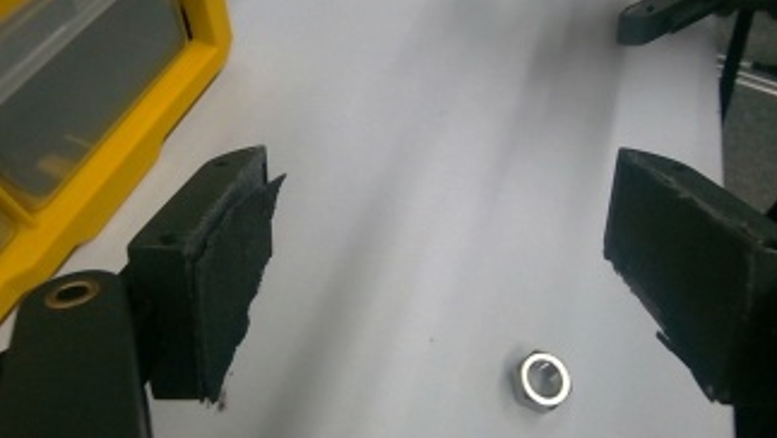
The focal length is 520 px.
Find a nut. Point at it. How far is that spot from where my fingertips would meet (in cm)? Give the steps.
Where the fingertips would meet: at (438, 184), depth ~ 11.4 cm
Nut: at (542, 379), depth ~ 21.9 cm
Ahead = object depth - fingertip depth = 21.9 - 11.4 = 10.5 cm
Right of the fingertips ~ 5.3 cm
Down from the fingertips ~ 8.9 cm
Straight-line distance = sqrt(ahead**2 + right**2 + down**2) = sqrt(10.5**2 + 5.3**2 + 8.9**2) = 14.7 cm
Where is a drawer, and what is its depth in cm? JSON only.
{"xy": [58, 107], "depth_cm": 20.7}
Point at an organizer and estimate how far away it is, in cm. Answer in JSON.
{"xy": [58, 34], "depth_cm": 17.9}
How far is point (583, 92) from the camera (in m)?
0.322
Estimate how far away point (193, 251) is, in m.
0.069
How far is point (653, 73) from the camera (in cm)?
33.6
